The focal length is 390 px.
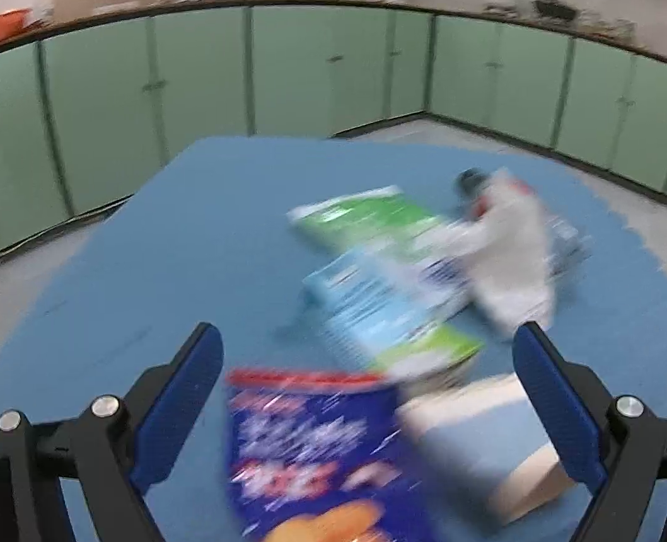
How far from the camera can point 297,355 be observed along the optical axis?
0.779ft

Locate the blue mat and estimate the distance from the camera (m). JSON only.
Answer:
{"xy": [127, 266], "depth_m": 0.308}

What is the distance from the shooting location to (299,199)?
400mm

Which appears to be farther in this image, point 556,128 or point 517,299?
point 556,128

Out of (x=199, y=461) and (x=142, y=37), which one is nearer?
(x=199, y=461)

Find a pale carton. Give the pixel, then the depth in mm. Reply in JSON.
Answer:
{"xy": [487, 442], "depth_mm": 150}

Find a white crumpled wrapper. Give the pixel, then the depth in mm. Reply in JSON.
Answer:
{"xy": [512, 253], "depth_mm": 240}

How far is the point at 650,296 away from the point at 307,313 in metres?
0.294

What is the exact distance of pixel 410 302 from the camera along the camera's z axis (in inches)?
9.53

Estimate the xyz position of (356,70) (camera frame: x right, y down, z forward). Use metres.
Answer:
(0.108, -1.064, 1.877)

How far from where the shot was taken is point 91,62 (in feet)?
3.362

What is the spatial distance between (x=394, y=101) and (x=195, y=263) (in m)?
2.205

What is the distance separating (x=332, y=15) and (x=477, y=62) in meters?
0.993

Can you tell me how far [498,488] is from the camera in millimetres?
136

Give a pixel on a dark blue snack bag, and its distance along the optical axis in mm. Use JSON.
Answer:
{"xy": [329, 493], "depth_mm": 158}

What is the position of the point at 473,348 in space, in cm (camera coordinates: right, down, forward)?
(7.3, 4.2, 19.4)

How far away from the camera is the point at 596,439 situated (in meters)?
0.062

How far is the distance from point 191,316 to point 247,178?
0.231 meters

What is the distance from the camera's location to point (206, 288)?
11.29 inches

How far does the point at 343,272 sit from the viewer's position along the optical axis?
0.259 metres
